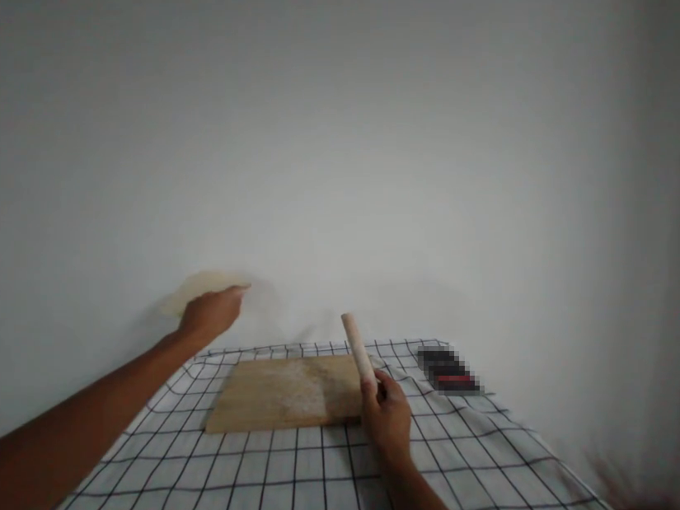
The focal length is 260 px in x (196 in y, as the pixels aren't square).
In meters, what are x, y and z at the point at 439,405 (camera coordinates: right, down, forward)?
(0.169, 0.344, 0.473)

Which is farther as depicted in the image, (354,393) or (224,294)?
(354,393)

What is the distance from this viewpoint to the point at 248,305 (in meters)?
0.643

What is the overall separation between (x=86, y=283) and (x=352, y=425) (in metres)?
0.652

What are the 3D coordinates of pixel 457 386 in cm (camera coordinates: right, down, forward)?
(21.9, 33.0, 52.0)

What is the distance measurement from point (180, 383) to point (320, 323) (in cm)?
33.8

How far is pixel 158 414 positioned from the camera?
45.4cm

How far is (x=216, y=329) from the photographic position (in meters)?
0.368

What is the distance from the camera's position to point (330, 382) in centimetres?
52.2

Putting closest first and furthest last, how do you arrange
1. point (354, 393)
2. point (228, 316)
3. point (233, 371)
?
point (228, 316)
point (354, 393)
point (233, 371)

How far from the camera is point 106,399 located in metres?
0.254

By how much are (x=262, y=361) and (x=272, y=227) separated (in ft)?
1.362

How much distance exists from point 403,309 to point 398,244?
21.3 centimetres

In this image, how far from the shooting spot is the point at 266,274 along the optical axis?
641 mm

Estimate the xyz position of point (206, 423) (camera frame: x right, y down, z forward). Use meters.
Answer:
(-0.221, 0.369, 0.427)

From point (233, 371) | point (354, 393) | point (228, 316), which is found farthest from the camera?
point (233, 371)

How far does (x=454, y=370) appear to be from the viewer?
1.901ft

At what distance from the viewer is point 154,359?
0.973 ft

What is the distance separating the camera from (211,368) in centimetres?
58.3

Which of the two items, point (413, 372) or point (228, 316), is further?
point (413, 372)

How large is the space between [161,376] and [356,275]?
1.467 feet

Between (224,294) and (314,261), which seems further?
(314,261)

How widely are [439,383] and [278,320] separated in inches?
15.23
